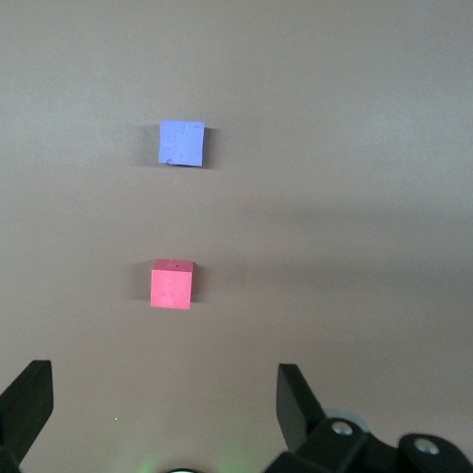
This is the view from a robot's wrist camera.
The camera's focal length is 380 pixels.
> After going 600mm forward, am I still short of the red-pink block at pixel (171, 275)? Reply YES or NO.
NO.
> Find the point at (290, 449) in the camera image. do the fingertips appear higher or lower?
Higher.
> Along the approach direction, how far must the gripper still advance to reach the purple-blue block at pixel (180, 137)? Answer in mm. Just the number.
380
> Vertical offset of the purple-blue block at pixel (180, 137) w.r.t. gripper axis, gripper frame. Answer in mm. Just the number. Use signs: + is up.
172
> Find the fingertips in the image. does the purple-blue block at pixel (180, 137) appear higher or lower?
Higher.
